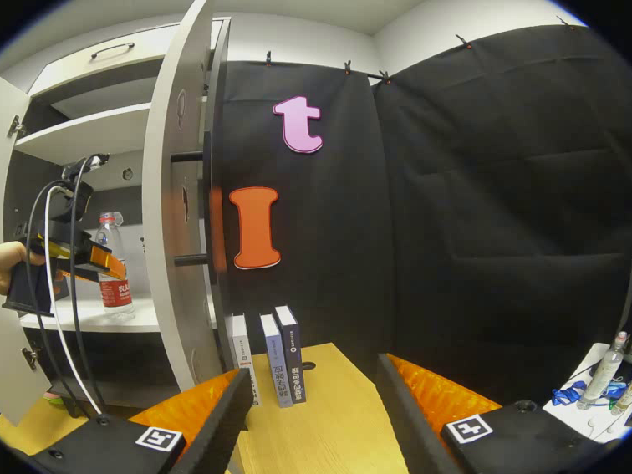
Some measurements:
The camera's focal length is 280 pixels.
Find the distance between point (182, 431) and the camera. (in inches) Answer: 2.5
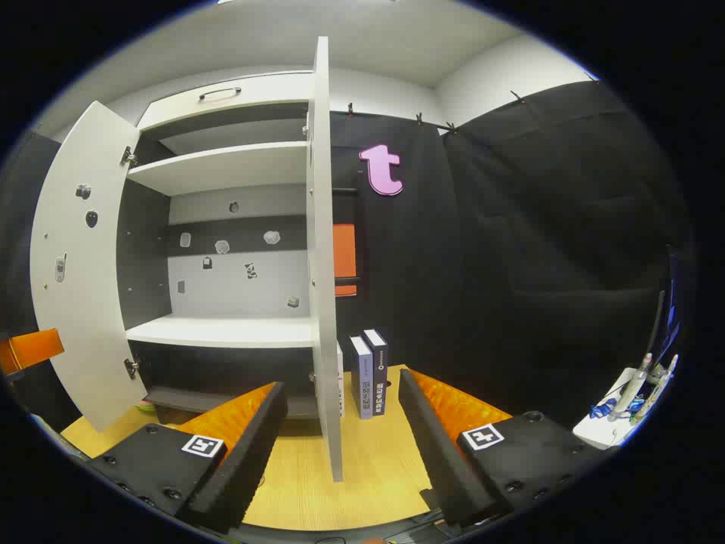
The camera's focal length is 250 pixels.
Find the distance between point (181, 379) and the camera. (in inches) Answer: 18.5
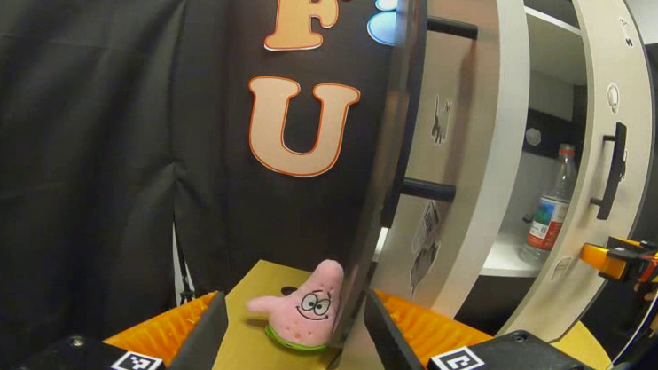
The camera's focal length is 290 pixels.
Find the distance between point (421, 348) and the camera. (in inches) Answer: 3.5
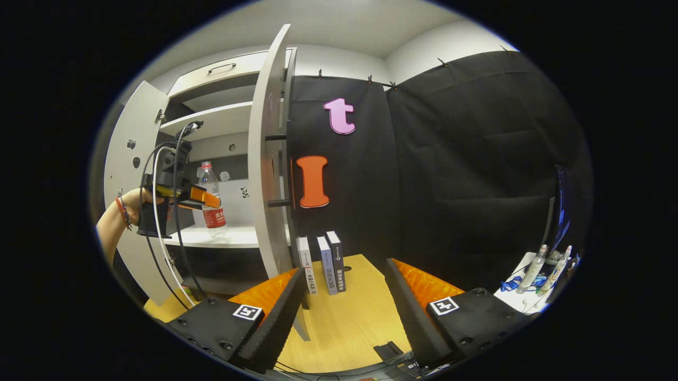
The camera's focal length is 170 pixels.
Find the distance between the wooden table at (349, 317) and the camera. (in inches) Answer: 17.4
